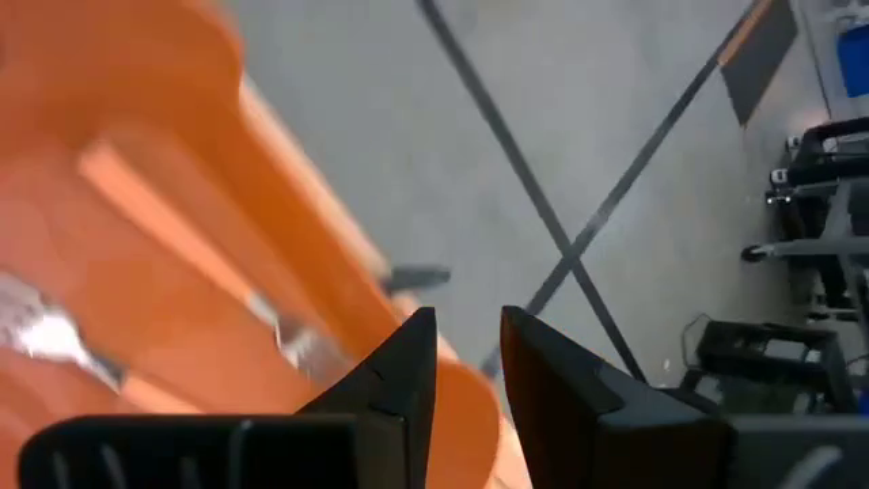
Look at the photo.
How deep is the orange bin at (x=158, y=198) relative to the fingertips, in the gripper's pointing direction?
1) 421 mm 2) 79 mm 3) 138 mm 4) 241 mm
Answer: 3
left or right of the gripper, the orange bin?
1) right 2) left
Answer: 2
